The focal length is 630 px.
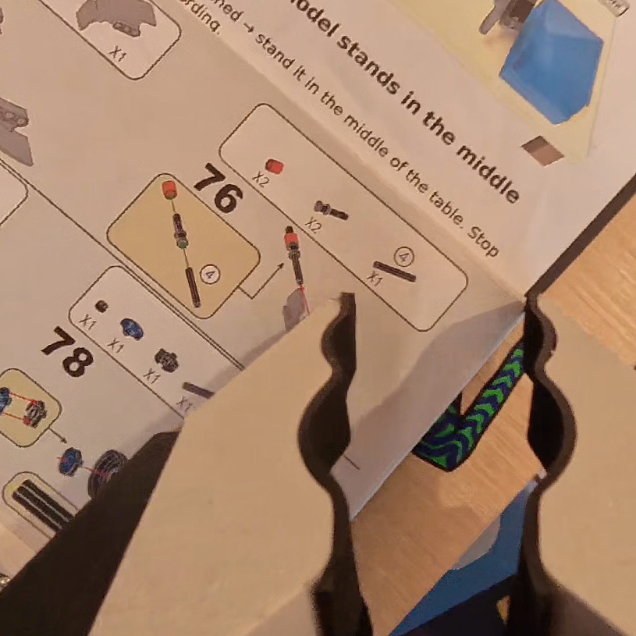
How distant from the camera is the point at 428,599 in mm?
194

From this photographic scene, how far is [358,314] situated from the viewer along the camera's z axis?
158mm

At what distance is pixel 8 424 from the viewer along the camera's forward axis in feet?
0.557

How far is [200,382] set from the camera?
16.4 cm

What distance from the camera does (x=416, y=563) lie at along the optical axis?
0.521 ft

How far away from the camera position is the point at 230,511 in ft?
0.266

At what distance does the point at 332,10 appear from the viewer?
16.8cm
